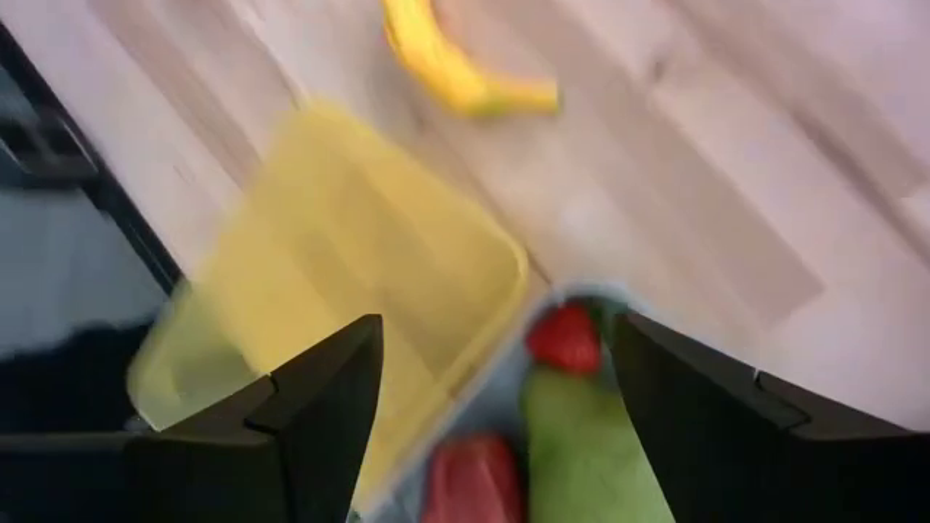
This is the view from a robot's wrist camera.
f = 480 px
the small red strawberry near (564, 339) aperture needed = 32 mm.
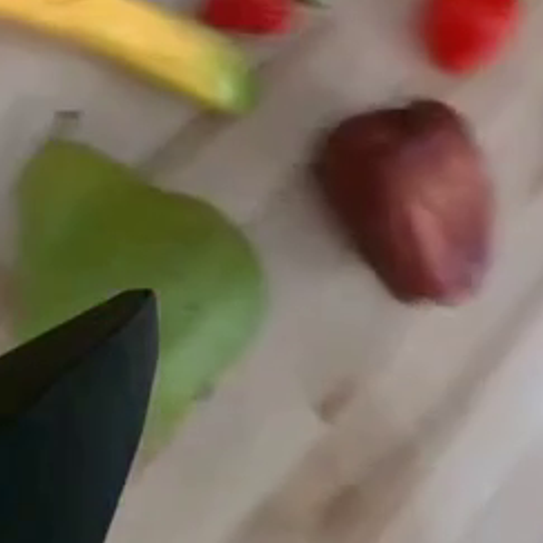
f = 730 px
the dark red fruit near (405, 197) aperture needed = 57 mm.
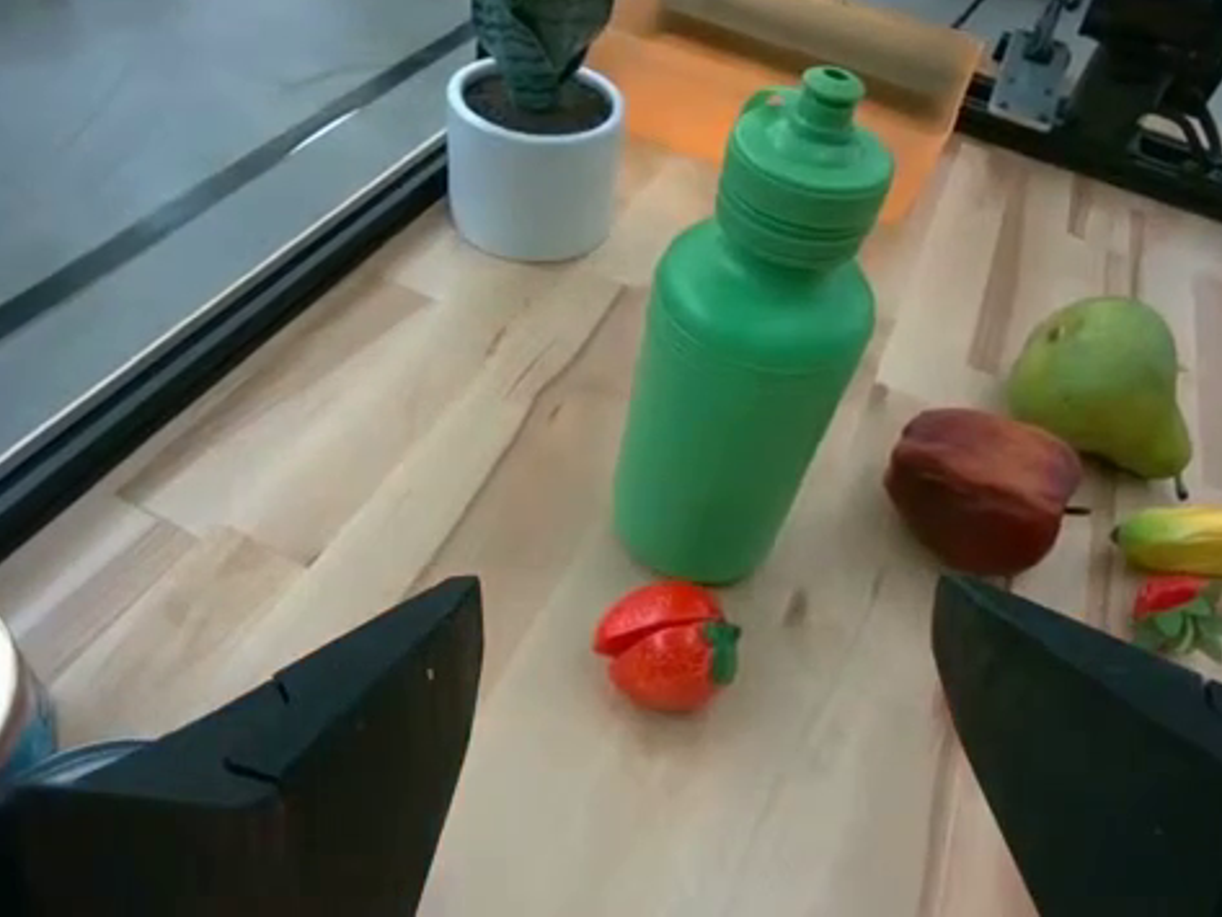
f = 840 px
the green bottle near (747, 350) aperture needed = 70 mm.
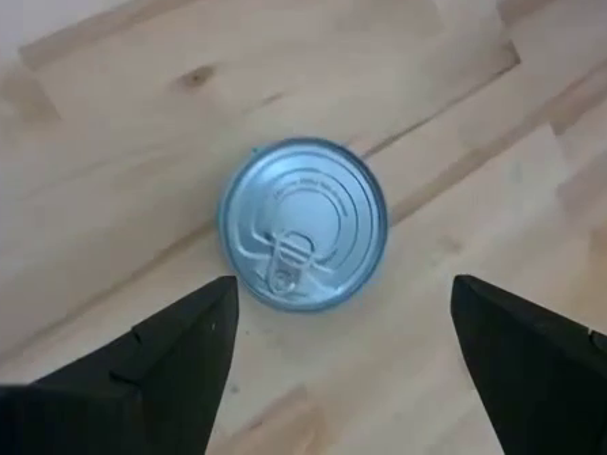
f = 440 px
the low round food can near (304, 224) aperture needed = 84 mm.
